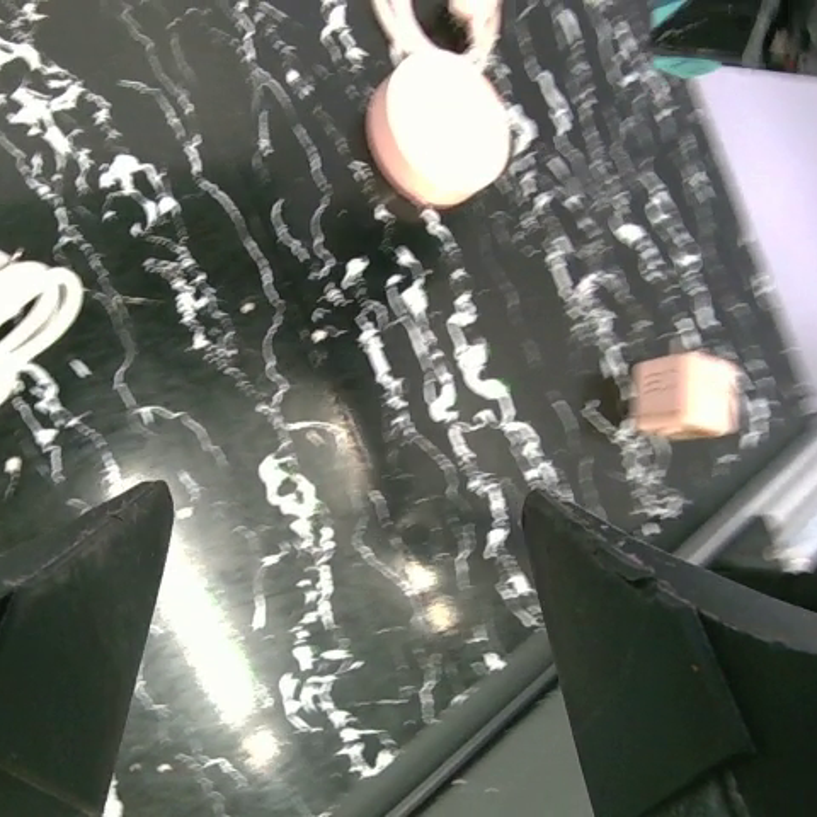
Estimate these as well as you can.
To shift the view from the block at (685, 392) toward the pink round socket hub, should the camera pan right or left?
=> left
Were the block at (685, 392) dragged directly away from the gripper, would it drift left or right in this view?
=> right
